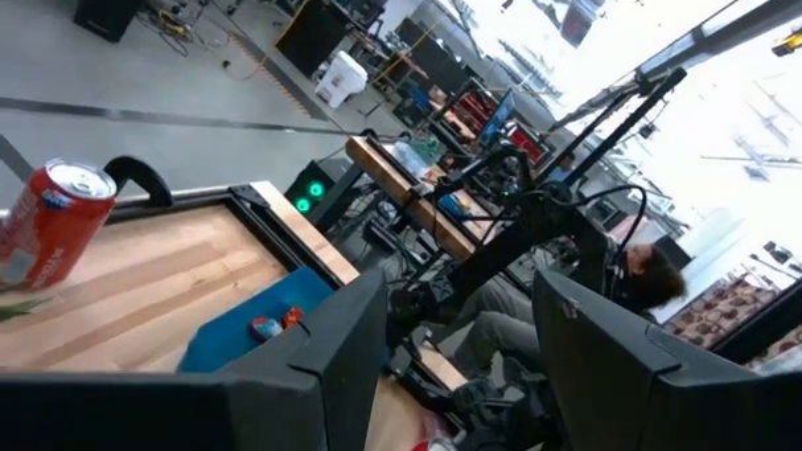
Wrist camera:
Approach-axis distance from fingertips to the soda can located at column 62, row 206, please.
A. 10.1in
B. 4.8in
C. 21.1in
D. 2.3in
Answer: A.
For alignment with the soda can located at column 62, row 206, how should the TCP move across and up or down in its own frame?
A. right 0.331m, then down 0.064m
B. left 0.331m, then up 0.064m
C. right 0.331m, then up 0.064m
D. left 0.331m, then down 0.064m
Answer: D.
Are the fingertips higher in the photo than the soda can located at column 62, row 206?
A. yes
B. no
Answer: B.
